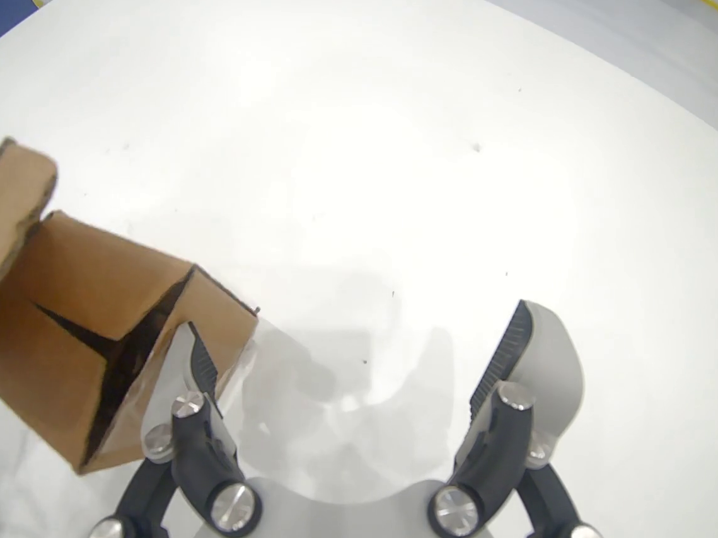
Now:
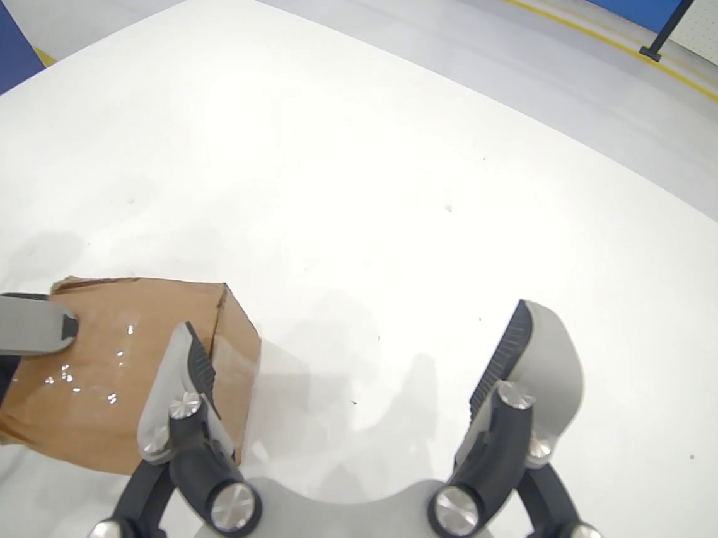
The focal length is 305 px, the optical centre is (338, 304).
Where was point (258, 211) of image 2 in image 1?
[262, 154]
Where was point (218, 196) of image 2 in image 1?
[218, 138]
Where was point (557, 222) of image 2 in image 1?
[601, 164]
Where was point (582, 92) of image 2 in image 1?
[628, 28]
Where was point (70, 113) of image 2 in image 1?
[61, 55]
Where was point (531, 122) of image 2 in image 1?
[575, 48]
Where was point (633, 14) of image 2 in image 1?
out of view
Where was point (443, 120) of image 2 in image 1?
[474, 45]
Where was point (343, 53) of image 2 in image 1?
out of view
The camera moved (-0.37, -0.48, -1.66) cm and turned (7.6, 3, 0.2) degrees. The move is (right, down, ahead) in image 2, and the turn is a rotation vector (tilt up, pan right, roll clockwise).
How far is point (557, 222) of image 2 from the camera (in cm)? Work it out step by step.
In image 1: (601, 164)
Lens distortion: too large to triangulate
Estimated depth ≈ 26.8 cm
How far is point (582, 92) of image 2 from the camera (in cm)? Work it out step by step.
In image 1: (628, 28)
Lens distortion: too large to triangulate
Estimated depth ≈ 151.1 cm
